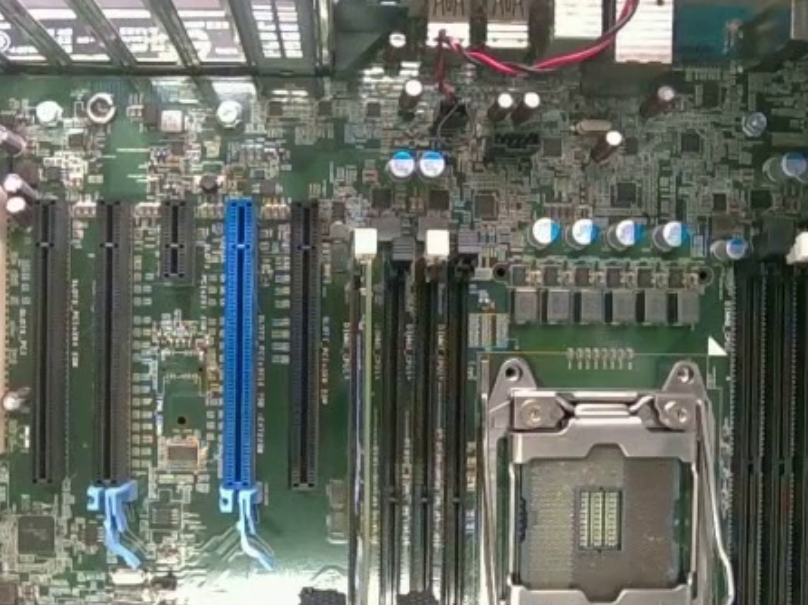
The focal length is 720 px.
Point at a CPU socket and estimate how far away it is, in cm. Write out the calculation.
Position in the image: (604, 504)
Opposite edges: (481, 514), (720, 519)
Apparent size = sqrt((720 - 481)^2 + (519 - 514)^2) = 239 px
True size ≈ 7.7 cm
Depth = focal length * true size / apparent size = 720 * 7.7 / 239 = 23.2 cm
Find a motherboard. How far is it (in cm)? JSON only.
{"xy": [370, 336], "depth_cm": 23.0}
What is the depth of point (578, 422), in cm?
22.5
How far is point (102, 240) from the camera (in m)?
0.22
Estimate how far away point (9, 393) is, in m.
0.22
